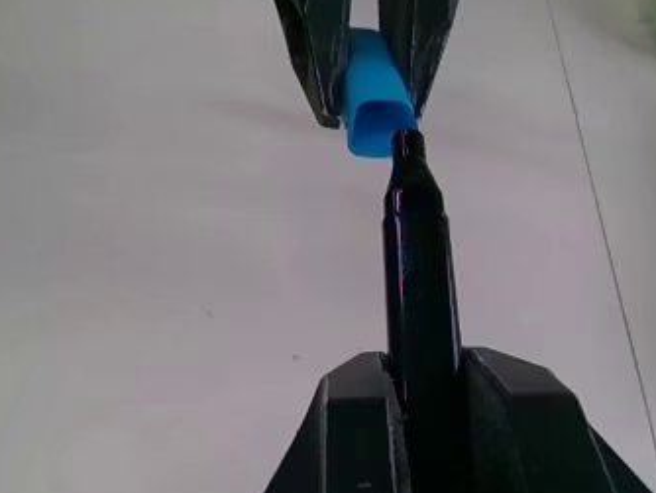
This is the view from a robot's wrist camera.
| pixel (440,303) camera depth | 3.8 inches |
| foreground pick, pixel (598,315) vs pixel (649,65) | pixel (598,315) |
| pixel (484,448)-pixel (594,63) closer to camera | pixel (484,448) |
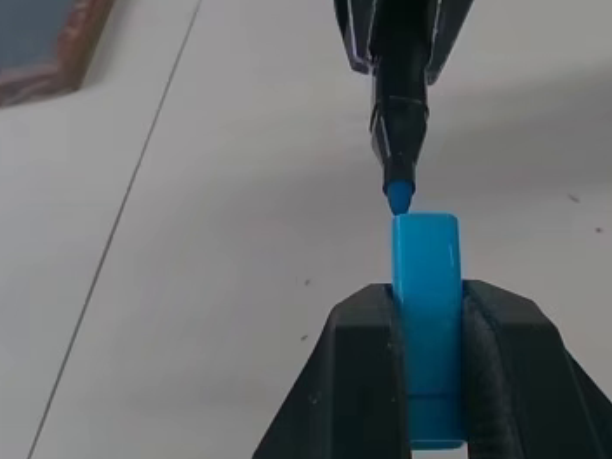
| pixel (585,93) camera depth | 11.9 inches |
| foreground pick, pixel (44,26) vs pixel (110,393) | pixel (110,393) |
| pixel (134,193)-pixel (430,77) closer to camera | pixel (430,77) |
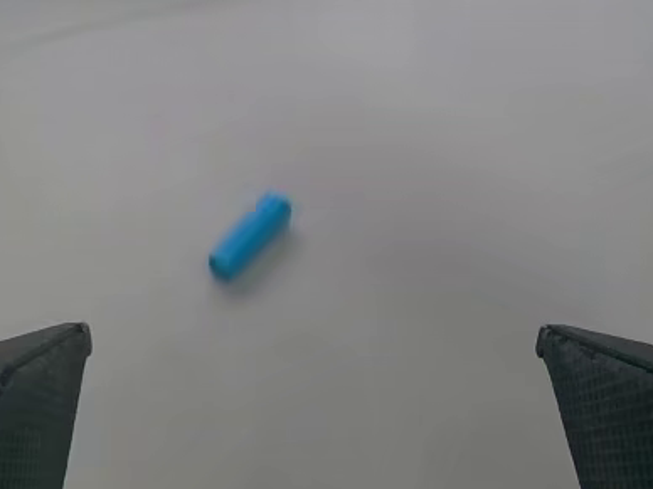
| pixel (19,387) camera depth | 2.8 inches |
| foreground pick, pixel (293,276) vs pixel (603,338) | pixel (603,338) |
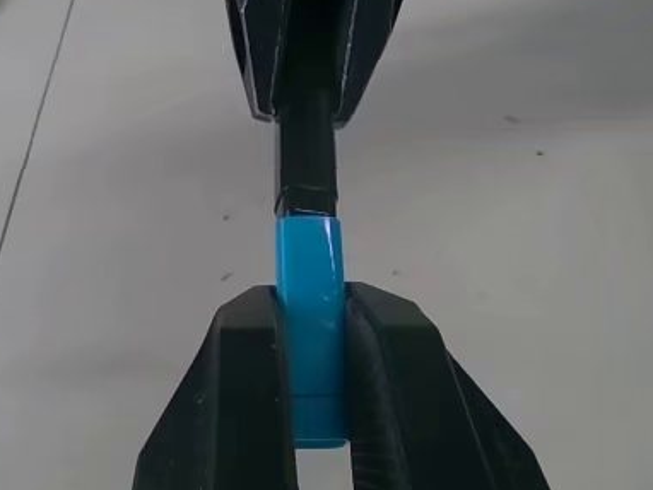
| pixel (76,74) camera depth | 12.4 inches |
